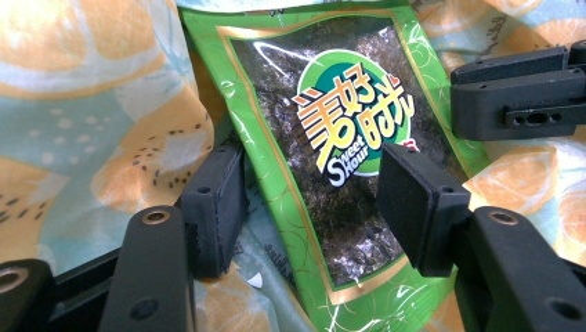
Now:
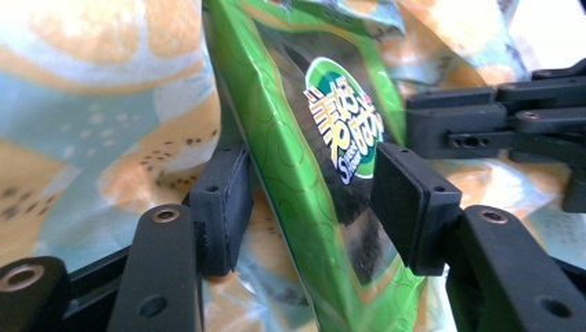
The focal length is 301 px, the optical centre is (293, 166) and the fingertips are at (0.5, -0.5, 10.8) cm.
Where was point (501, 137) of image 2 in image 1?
[577, 110]
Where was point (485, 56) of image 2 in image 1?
[545, 10]
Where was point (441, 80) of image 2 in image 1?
[494, 46]
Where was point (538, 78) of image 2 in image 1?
out of view
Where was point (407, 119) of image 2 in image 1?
[452, 96]
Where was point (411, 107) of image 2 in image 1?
[456, 81]
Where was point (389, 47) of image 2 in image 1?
[427, 15]
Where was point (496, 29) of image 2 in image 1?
out of view
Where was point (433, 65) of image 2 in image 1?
[482, 29]
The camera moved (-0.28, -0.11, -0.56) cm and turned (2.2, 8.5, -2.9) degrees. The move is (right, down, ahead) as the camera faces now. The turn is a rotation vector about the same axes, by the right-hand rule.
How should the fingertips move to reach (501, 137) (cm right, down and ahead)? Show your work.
In image 1: (577, 110)
Lens distortion: small
Without the rotation = (577, 110) rotated by (-2.2, -8.5, 2.9) degrees = (503, 139)
Disparity in x = 503 - 501 = 2 px, too small to triangulate
Depth by eye: about 12.1 cm
Right of the camera = (x - centre x) * depth / focal length = (501 - 293) * 12.1 / 301 = 8.4 cm
Down from the camera = (y - centre y) * depth / focal length = (137 - 166) * 12.1 / 301 = -1.2 cm
Offset = (right, down, depth) - fingertips = (8.4, -1.2, 12.1) - (0.5, -0.5, 10.8) = (7.9, -0.7, 1.3) cm
Is that point where the fingertips would close? no
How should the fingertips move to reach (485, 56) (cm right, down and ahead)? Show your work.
In image 1: (545, 10)
Lens distortion: small
Without the rotation = (545, 10) rotated by (-2.2, -8.5, 2.9) degrees = (480, 50)
Disparity in y = 50 - 56 = -6 px, too small to triangulate
Depth by eye: about 15.0 cm
Right of the camera: about 9.7 cm
Down from the camera: about -5.6 cm
Offset = (right, down, depth) - fingertips = (9.7, -5.6, 15.0) - (0.5, -0.5, 10.8) = (9.2, -5.1, 4.2) cm
Is that point where the fingertips would close? no
